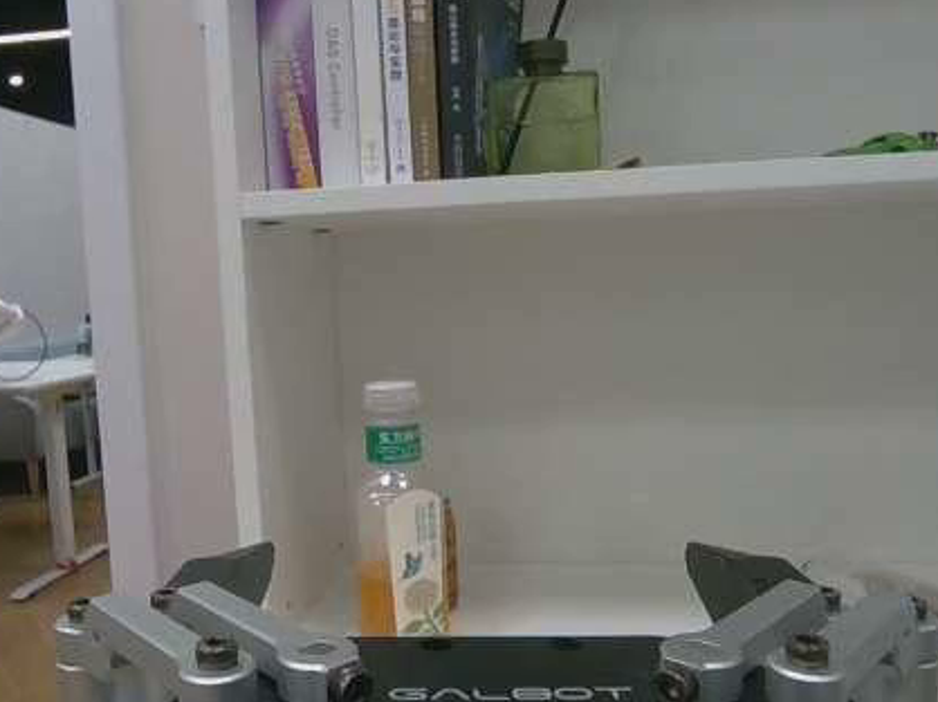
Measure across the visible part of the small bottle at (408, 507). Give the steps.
True size ≈ 6.2 cm
Opposite edges: (358, 510), (443, 506)
Size in pixels = √((443 - 358)² + (510 - 506)²) = 85 px
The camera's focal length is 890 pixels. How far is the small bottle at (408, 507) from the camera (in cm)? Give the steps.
Distance = focal length · true size / size in pixels = 890 · 6.2 / 85 = 64.9 cm
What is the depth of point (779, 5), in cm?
77.9
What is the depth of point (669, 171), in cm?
57.7
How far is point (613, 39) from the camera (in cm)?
80.3
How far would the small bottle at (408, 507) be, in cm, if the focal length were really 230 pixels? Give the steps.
Distance = focal length · true size / size in pixels = 230 · 6.2 / 85 = 16.8 cm
